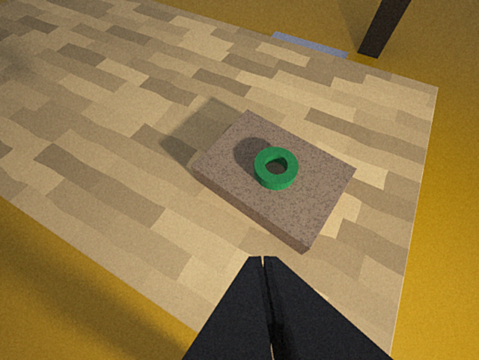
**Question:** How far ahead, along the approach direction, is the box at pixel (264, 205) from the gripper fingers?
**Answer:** Looking down the gripper's axis, the fingertips are behind the box by 19.7 cm.

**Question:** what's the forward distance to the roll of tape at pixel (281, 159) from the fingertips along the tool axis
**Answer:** The roll of tape lies ahead of the gripper tips, along the gripper axis, by 23.6 cm.

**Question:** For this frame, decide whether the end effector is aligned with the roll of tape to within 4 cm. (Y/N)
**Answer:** N

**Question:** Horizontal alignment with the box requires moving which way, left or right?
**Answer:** To center on the box, the arm must translate right.

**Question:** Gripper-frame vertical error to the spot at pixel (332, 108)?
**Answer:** According to the wrist camera, the spot at pixel (332, 108) sits relative to the claw's center line at 6.9 cm up.

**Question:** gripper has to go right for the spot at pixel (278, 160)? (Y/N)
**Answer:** Y

